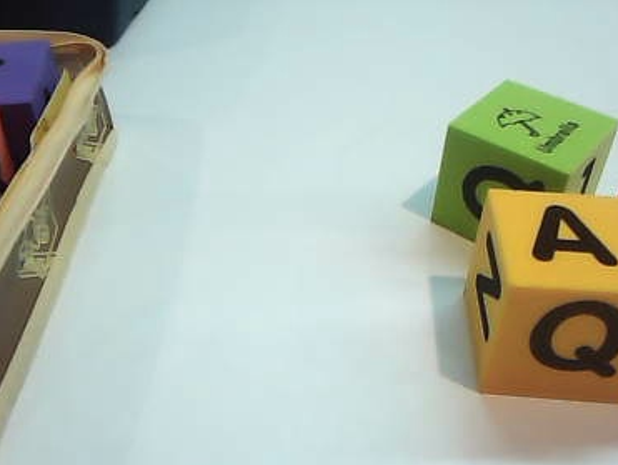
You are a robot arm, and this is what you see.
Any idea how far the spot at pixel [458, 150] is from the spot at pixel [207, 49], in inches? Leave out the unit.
8.0
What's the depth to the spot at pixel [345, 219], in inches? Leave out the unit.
12.9
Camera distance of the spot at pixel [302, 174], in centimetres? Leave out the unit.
35.3
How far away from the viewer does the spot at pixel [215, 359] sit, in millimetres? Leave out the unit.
266
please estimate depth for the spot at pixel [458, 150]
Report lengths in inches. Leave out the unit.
11.8
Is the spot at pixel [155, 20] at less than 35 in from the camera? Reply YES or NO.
YES
